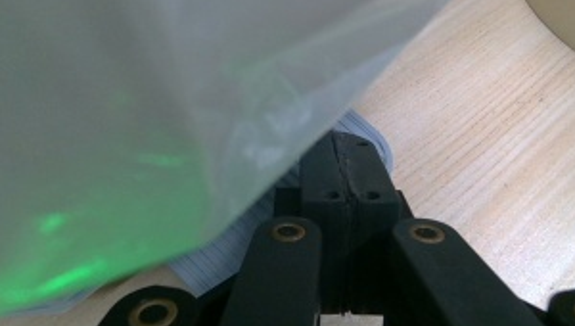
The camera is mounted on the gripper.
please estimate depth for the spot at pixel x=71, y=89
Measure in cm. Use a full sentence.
From the lens, the spot at pixel x=71, y=89 is about 13.6 centimeters away.
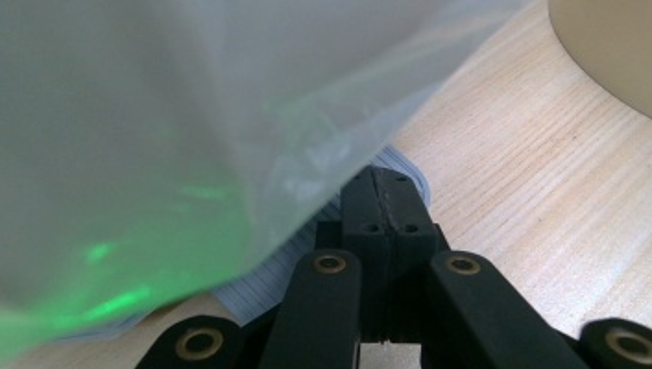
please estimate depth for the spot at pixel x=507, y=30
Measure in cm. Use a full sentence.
From the lens, the spot at pixel x=507, y=30 is about 19.2 centimeters away.
